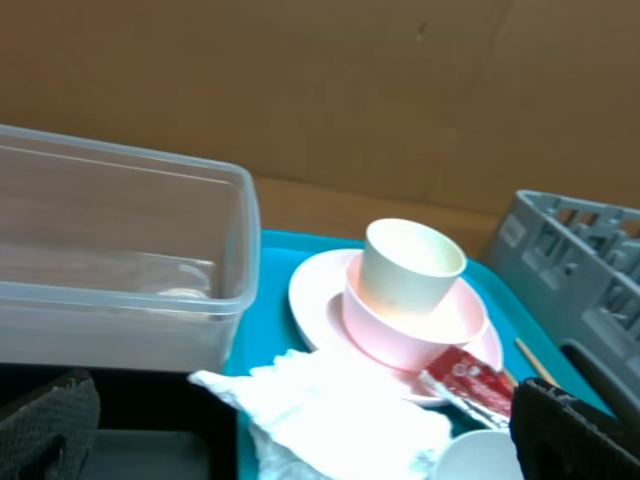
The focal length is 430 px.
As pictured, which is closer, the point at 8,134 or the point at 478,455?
the point at 478,455

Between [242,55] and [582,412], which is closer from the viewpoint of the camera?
[582,412]

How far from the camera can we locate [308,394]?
24.4cm

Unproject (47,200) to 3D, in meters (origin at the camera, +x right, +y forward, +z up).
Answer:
(-0.224, 0.347, 0.032)

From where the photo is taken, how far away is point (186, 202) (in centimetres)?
36.4

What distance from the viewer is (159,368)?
237 millimetres

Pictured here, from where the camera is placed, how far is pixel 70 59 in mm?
500

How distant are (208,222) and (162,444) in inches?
7.41

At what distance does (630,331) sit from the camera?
35.3 centimetres

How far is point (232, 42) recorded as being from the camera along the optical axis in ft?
1.684

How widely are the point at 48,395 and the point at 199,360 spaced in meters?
0.170

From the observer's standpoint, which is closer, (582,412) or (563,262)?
(582,412)

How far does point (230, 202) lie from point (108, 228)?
0.108m

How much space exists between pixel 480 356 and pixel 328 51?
15.41 inches

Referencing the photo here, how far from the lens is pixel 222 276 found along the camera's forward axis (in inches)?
14.84

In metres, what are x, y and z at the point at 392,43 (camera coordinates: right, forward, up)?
(0.090, 0.539, 0.244)

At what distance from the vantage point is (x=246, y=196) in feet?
1.056

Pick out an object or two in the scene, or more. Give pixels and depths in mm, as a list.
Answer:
- napkin (332, 408): 245 mm
